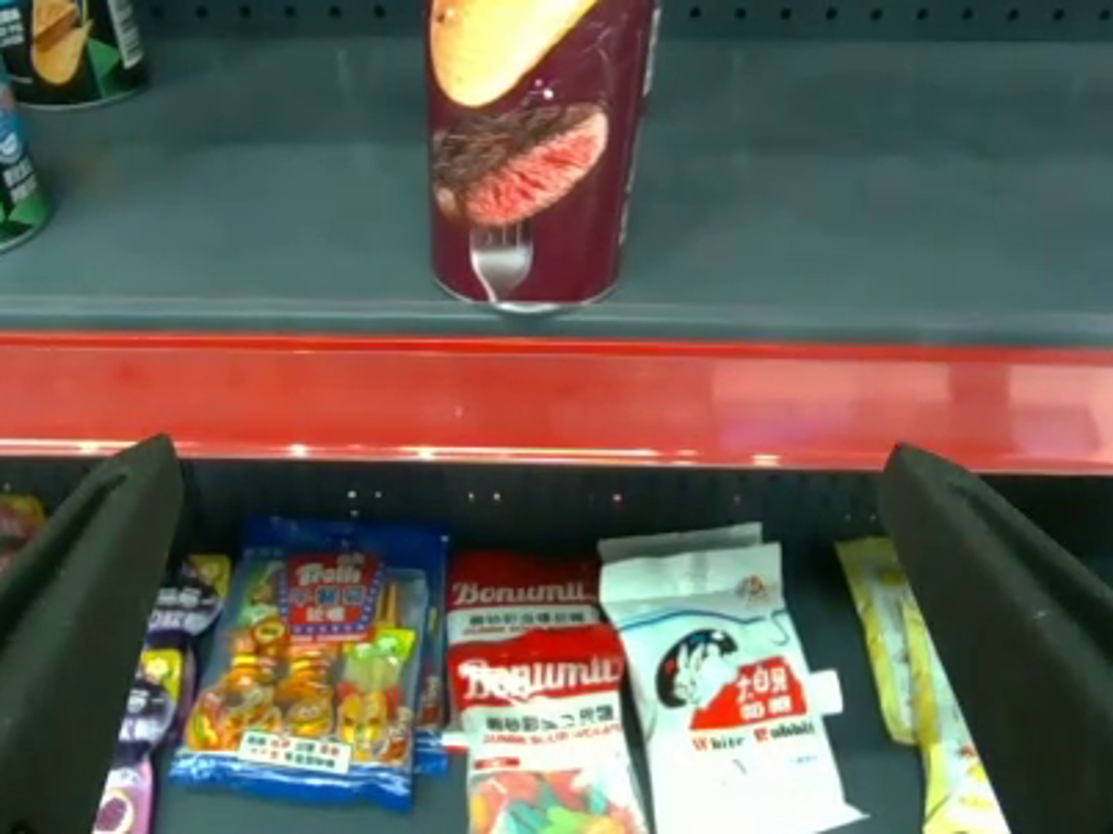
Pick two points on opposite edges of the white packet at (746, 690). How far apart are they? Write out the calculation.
Actual size: about 12.4 cm
Edges: (640, 716), (810, 675)
Size in the image = sqrt((810 - 640)^2 + (716 - 675)^2) = 175 px
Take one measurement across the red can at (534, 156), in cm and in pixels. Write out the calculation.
Actual size: about 6.0 cm
Edges: (432, 156), (633, 156)
Size in the image = 633 - 432 = 201 px
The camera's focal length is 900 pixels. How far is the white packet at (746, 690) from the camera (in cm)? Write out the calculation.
Distance = focal length * actual size / size in the image = 900 * 12.4 / 175 = 63.8 cm
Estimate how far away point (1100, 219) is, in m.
0.33
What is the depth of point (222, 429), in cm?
28.9
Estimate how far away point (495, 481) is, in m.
0.73
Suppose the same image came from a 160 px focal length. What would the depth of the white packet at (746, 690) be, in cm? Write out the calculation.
Distance = focal length * actual size / size in the image = 160 * 12.4 / 175 = 11.3 cm
